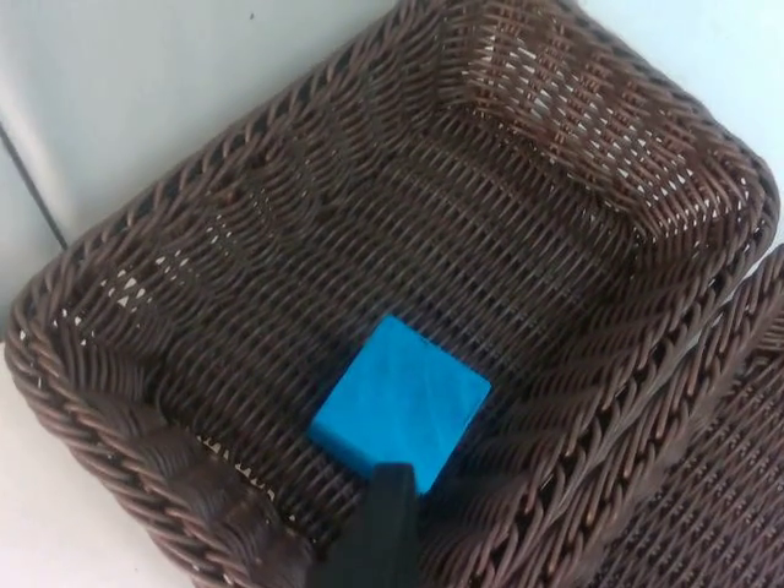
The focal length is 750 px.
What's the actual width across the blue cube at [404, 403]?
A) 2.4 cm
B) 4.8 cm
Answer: B)
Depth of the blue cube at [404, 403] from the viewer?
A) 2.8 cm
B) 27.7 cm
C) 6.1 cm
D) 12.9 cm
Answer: B)
